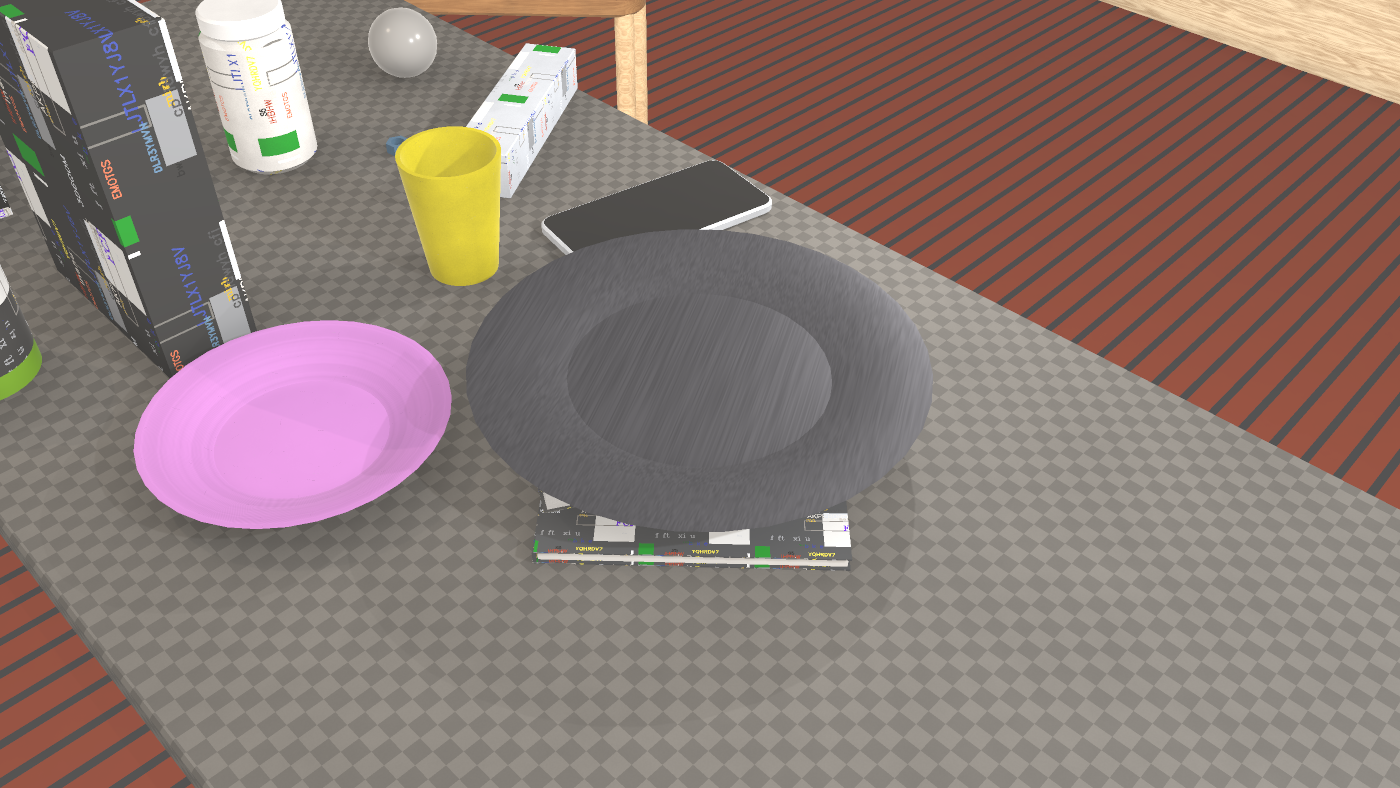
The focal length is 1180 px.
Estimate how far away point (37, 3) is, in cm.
62.0
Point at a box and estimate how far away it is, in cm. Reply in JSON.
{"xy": [119, 173], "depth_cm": 63.2}
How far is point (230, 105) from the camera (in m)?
0.862
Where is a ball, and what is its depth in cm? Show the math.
Pixel: (402, 42)
Opposite edges: (368, 43), (436, 43)
Size in the image = 436 - 368 = 68 px
Physical size: about 5.6 cm
Depth = focal length * physical size / size in the image = 1180 * 5.6 / 68 = 97.2 cm
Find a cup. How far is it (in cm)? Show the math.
Pixel: (454, 202)
Opposite edges: (448, 127), (448, 284)
Size in the image = 284 - 127 = 157 px
Physical size: about 10.4 cm
Depth = focal length * physical size / size in the image = 1180 * 10.4 / 157 = 78.2 cm
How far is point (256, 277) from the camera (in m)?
0.805
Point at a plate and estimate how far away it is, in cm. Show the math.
Pixel: (699, 380)
Opposite edges: (466, 380), (932, 380)
Size in the image = 932 - 466 = 466 px
Physical size: about 26.5 cm
Depth = focal length * physical size / size in the image = 1180 * 26.5 / 466 = 67.1 cm
